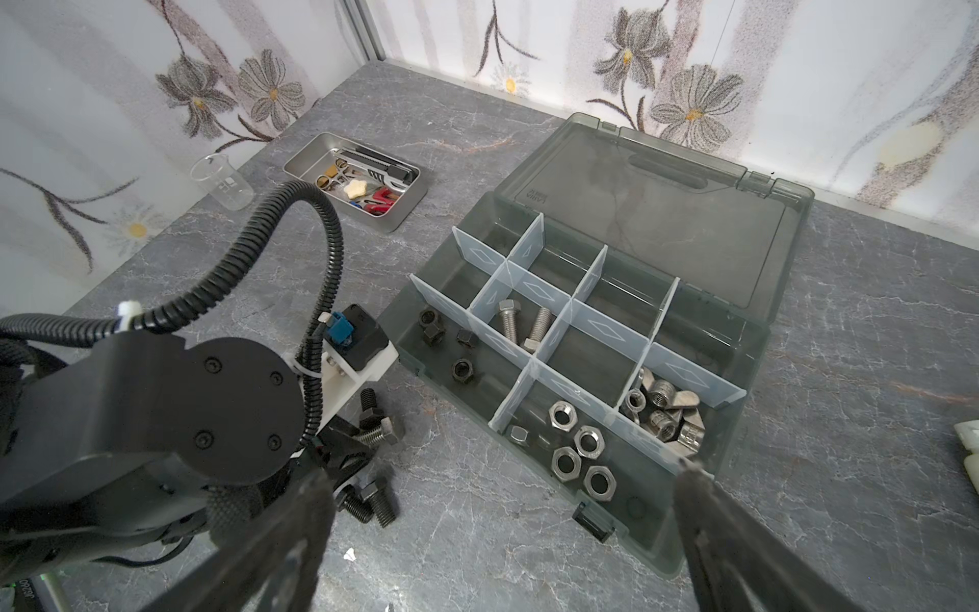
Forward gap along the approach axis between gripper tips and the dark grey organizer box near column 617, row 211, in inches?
13.8in
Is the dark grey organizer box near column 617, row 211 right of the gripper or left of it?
Right
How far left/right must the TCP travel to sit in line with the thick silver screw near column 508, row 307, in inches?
Right 0.3in
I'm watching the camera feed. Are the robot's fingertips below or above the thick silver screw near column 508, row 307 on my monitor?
Below
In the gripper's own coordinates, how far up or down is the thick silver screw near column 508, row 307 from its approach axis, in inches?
Down 2.9in
